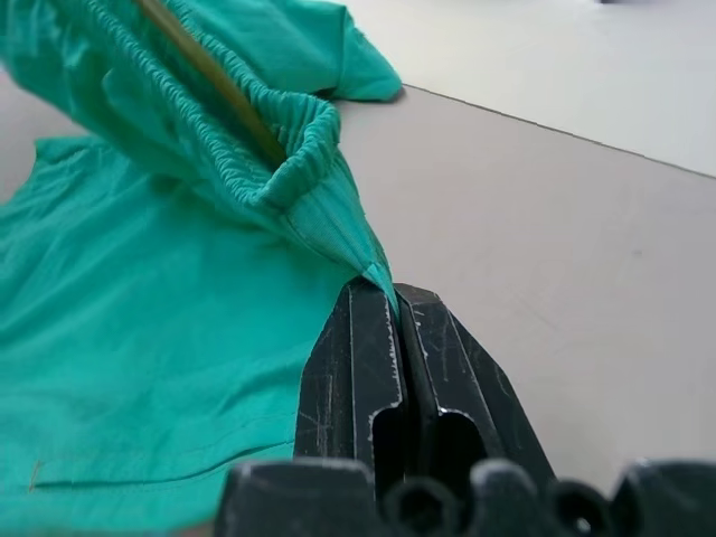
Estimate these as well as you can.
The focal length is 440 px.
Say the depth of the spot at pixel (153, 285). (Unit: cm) 21.7 cm
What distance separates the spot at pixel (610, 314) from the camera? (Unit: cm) 18.6 cm
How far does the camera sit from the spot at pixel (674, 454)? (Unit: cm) 15.0 cm
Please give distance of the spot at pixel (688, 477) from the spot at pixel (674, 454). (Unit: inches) 5.2 in
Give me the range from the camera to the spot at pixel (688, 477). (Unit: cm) 4.8 cm
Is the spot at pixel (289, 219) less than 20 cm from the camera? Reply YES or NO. YES
